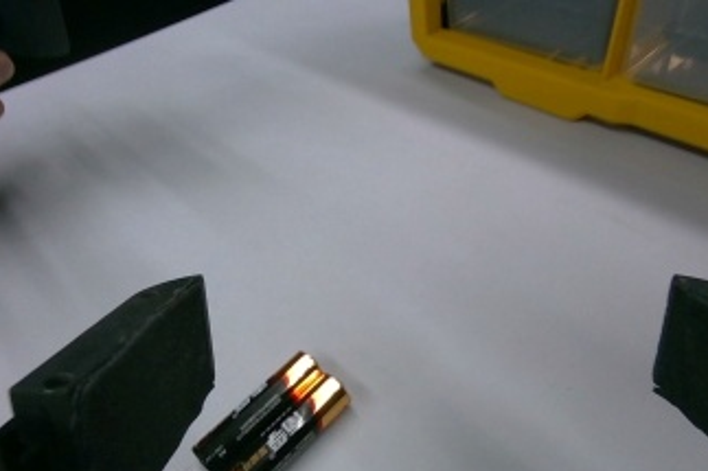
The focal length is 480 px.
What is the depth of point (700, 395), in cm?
8.4
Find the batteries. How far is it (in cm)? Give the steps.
Pixel: (272, 426)
Endpoints: (247, 399), (295, 451)
Size in pixels = √((295 − 247)² + (451 − 399)²) = 71 px
Physical size ≈ 2.4 cm
Distance = focal length × physical size ÷ size in pixels = 480 × 2.4 ÷ 71 = 16.2 cm
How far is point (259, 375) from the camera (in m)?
0.18
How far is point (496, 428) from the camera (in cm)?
15.7
